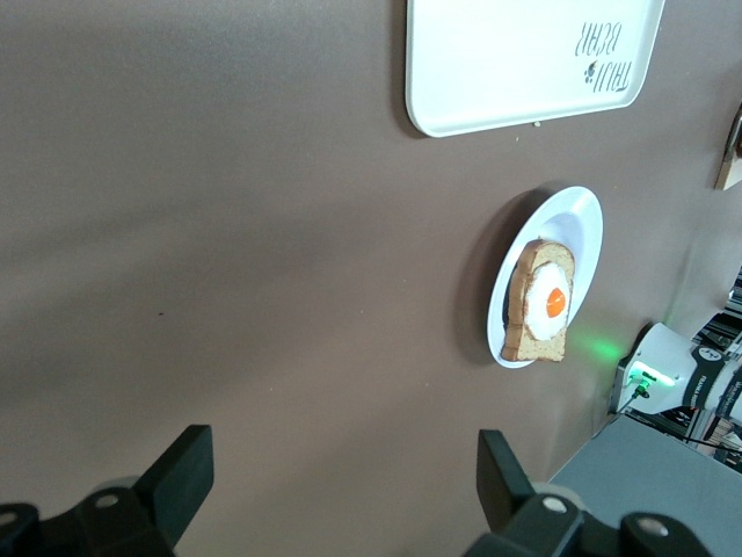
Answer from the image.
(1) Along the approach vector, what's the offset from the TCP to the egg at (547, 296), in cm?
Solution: Approximately 34.0 cm.
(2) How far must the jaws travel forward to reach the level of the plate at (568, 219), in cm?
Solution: Approximately 35.8 cm.
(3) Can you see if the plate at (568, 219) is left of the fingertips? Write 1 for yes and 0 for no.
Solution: 0
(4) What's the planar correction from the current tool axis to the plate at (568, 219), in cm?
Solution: It's 23.1 cm right and 10.4 cm up.
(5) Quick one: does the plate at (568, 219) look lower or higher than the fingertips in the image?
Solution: In the image, the plate at (568, 219) appears higher than the fingertips.
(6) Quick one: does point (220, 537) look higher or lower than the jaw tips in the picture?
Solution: Point (220, 537) is lower in the picture.
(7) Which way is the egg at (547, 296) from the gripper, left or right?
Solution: From what I can see, right.
